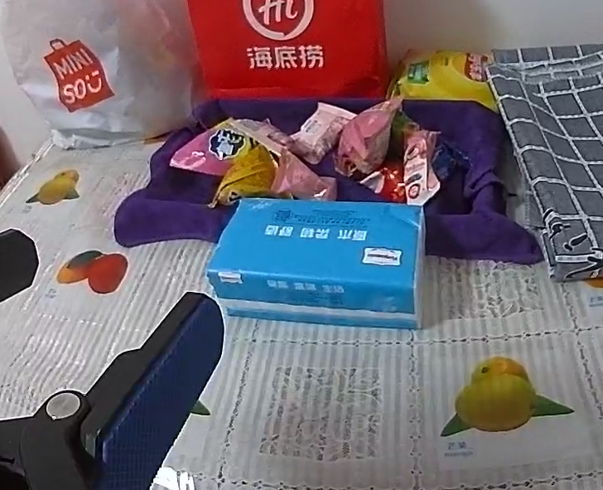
[request] what is distance of the white Miniso plastic bag at [74, 36] to the camera
[cm] A rough figure will do.
[reply] 53 centimeters
[request] At what distance from the camera does the purple towel at [161, 218] appear (cm)? A rough figure will do.
[reply] 48 centimeters
[request] Quick one: depth of the red paper bag at [282, 3] (cm)? A rough figure will do.
[reply] 52 centimeters
[request] Measure the yellow snack packet at [441, 74] to the fruit-print tablecloth at [508, 417], straight line. [cm] A rough figure will do.
[reply] 42 centimeters
[request] Tell me how far it is between the blue tissue pack at [321, 261] and the red paper bag at [282, 3]. [cm] A rough figure will do.
[reply] 32 centimeters
[request] Distance of the blue tissue pack at [321, 261] from the lens (cm)? A rough figure will do.
[reply] 36 centimeters
[request] Along the viewing direction, how far away is the fruit-print tablecloth at [508, 417] (cm)? A rough figure will do.
[reply] 30 centimeters
